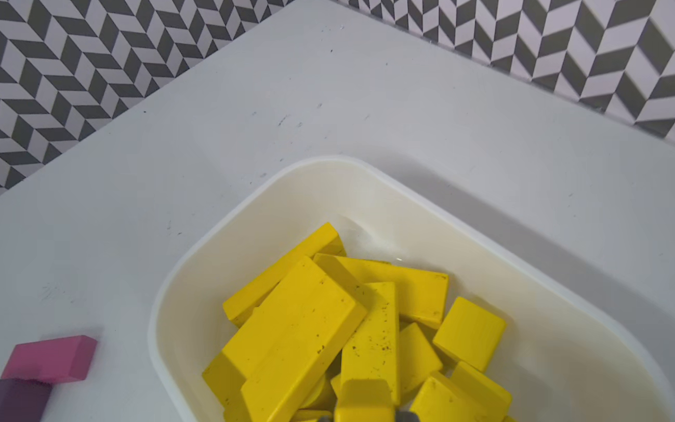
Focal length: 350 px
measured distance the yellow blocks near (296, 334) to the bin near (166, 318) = 8.8 cm
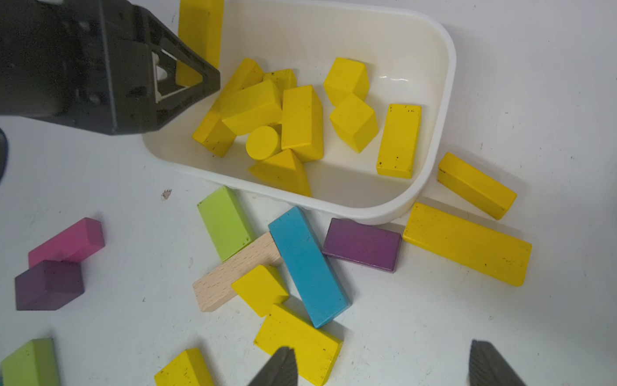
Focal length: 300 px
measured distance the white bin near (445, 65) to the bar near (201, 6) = 19.1 cm
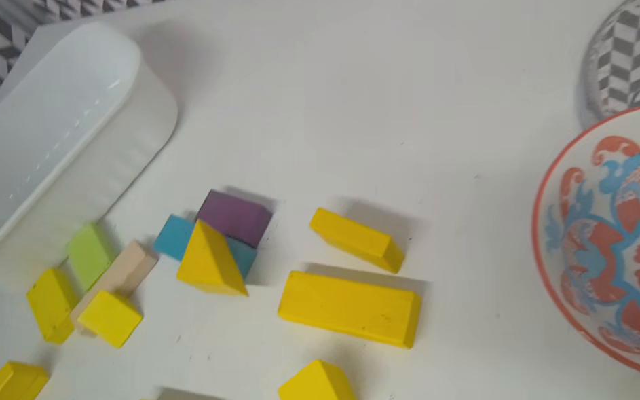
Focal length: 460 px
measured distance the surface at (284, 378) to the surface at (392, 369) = 7.1 cm
